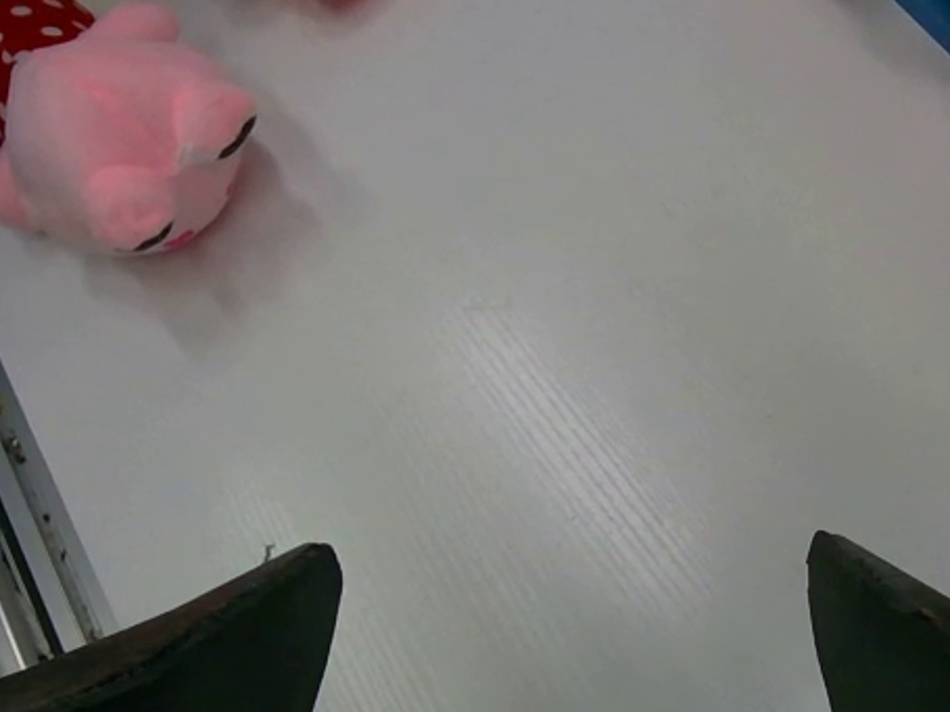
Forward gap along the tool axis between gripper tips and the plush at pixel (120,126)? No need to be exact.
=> approx. 0.25 meters
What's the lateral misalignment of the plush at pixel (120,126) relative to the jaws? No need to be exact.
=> 0.20 meters left
